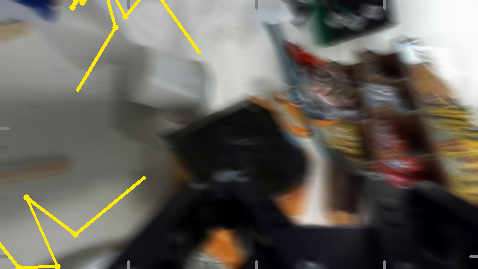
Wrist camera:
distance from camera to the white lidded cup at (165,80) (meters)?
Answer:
0.170
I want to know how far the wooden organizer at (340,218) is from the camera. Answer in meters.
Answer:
0.665
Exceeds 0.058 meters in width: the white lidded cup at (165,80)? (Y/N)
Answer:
N
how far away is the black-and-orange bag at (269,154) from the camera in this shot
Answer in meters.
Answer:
0.164
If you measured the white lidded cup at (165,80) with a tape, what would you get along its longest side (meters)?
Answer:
0.059
